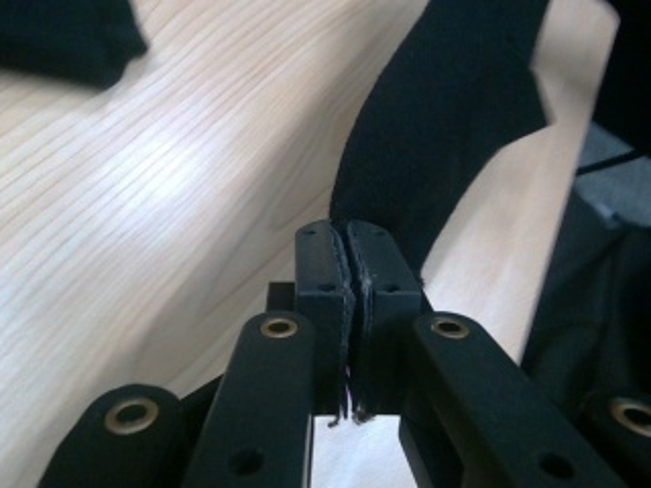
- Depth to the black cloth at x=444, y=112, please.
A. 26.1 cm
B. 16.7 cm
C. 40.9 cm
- B.
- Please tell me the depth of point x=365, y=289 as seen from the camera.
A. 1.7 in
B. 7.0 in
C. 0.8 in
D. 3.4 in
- D.
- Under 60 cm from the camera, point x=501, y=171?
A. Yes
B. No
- A.
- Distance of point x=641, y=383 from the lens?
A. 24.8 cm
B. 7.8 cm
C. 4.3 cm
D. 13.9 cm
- A.
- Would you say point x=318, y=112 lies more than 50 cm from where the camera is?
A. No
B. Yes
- A.
